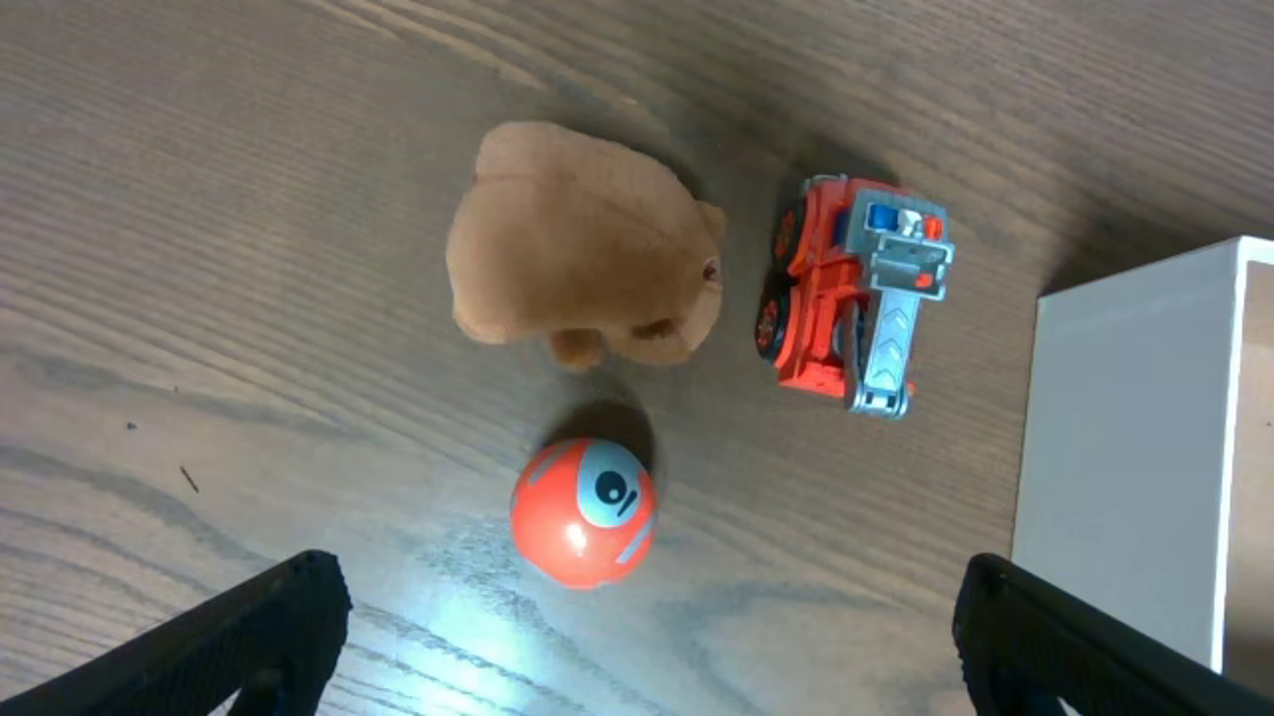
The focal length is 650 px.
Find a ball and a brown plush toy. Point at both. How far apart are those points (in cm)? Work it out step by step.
Ball: at (582, 510), depth ≈ 23.5 cm
Brown plush toy: at (586, 237), depth ≈ 21.4 cm
Difference across the image ≈ 9.5 cm
Depth difference = 23.5 − 21.4 = 2.1 cm
Distance = √(difference across the image² + depth difference²) = √(9.5² + 2.1²) = 9.7 cm
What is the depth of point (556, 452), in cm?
25.1
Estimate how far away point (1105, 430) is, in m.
0.25
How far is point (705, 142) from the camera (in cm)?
31.4
